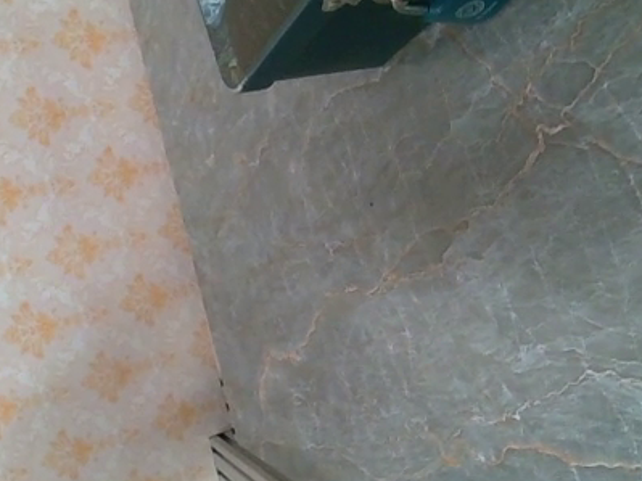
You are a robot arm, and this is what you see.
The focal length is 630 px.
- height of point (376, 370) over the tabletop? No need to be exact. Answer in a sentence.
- Relative to the tabletop, the height of point (376, 370) is 0 cm.
